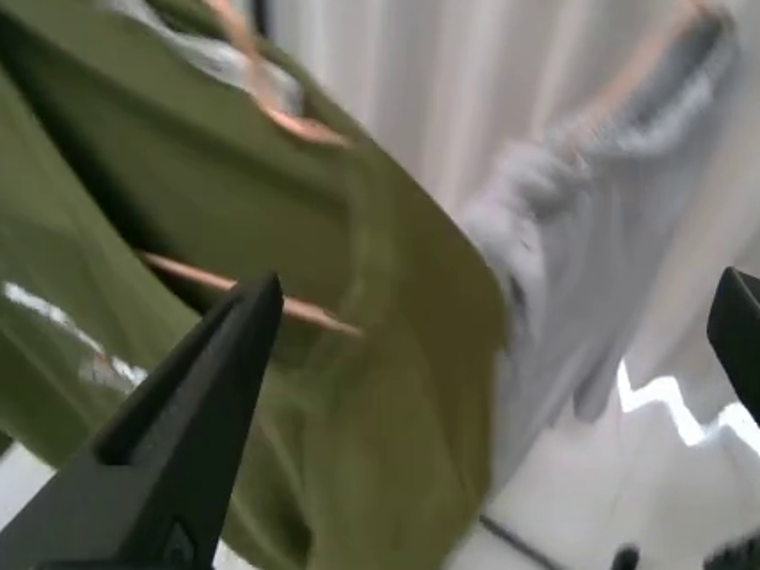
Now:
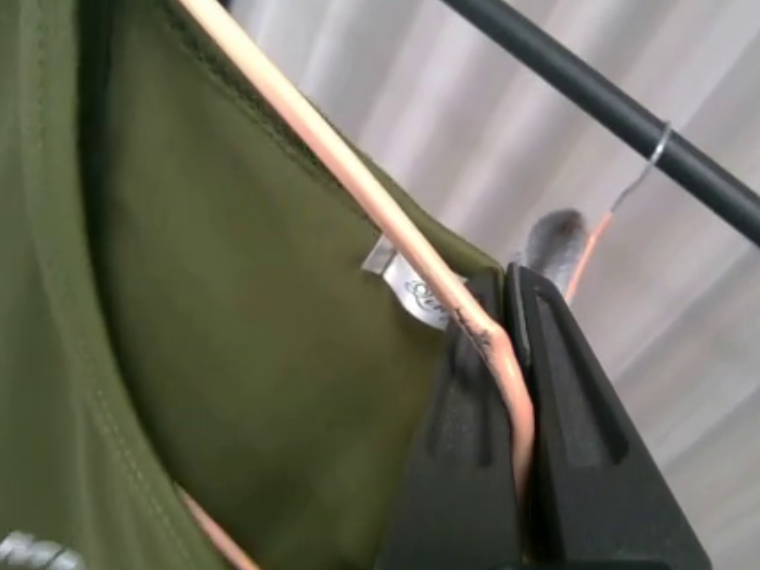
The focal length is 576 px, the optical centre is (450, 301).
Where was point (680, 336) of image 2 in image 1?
out of view
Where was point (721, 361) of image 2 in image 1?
out of view
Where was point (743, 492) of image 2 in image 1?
out of view
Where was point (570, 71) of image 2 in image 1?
out of view
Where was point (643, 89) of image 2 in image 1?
out of view
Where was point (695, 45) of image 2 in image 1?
out of view
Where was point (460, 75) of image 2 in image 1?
out of view
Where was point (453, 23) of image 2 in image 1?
out of view
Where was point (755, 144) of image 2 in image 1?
out of view
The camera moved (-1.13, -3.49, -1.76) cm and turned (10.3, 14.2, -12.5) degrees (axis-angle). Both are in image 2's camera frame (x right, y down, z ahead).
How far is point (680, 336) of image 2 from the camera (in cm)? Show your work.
In image 1: out of view, so can't triangulate
Depth by eye ≈ 103.7 cm
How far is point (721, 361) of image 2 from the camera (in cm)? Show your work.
In image 1: out of view, so can't triangulate
Depth by eye ≈ 102.5 cm
